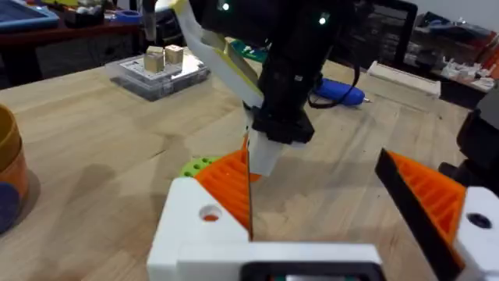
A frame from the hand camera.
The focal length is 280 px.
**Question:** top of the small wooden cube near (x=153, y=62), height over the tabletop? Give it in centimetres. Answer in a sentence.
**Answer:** It reaches 6.7cm.

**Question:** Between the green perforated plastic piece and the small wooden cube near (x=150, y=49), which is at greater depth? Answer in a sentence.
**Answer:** The more distant is the small wooden cube.

